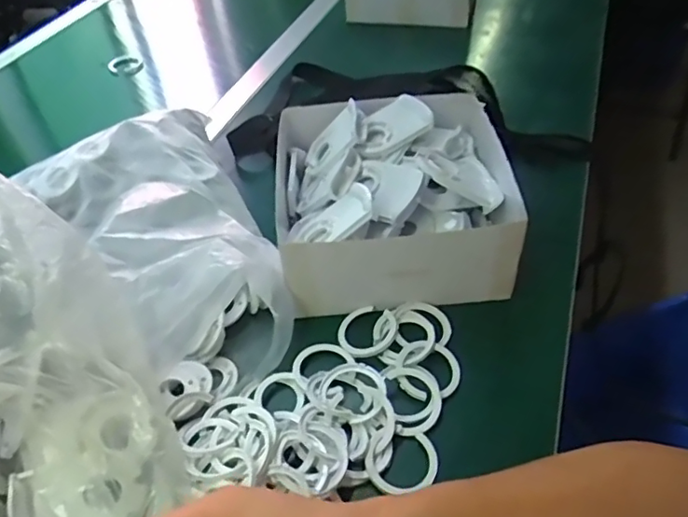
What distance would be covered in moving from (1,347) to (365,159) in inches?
13.24

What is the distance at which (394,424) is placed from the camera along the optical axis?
420 mm

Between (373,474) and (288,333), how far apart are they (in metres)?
0.134

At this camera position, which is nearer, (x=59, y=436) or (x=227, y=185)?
(x=59, y=436)

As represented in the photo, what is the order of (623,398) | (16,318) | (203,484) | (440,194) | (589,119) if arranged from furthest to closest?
1. (623,398)
2. (589,119)
3. (440,194)
4. (203,484)
5. (16,318)

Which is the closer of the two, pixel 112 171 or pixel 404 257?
pixel 404 257

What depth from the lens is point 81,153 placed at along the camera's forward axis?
1.766 ft

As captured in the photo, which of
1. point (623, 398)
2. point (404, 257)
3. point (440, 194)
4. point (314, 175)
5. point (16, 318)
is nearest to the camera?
point (16, 318)

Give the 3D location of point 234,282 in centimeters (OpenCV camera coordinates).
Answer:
(-9.1, 2.0, 46.6)

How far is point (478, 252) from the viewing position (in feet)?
1.522

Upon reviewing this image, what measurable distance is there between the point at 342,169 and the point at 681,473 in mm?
338

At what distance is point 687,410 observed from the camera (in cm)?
112.1

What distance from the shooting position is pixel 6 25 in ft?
5.667

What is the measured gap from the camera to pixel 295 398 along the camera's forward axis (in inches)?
17.66

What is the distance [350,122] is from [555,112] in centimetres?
38.0

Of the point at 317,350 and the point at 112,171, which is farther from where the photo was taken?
the point at 112,171

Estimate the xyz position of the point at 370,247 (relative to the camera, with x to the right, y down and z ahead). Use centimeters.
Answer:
(2.1, -0.8, 44.4)

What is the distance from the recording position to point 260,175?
2.249 feet

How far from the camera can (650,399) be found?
1118mm

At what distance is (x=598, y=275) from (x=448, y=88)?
0.318 metres

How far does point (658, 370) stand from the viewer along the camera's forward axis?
1111 mm

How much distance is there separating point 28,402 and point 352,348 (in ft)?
0.778

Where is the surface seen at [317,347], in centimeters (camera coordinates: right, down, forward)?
(-2.2, 7.4, 47.1)
